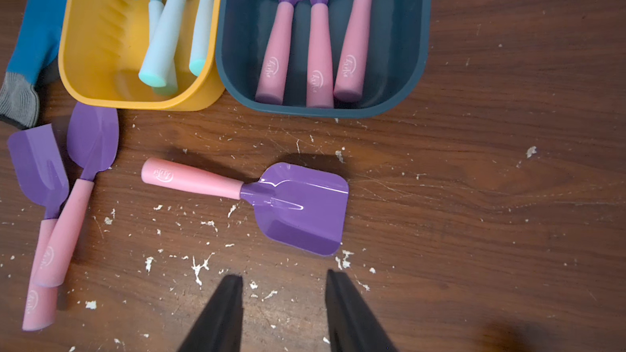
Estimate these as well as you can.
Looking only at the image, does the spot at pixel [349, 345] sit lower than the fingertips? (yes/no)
yes
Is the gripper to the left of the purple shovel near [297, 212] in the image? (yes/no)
yes
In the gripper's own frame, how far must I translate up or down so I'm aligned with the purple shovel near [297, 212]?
8.3cm down
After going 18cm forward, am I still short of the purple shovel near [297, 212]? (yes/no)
no
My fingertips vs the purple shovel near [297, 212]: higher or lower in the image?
lower
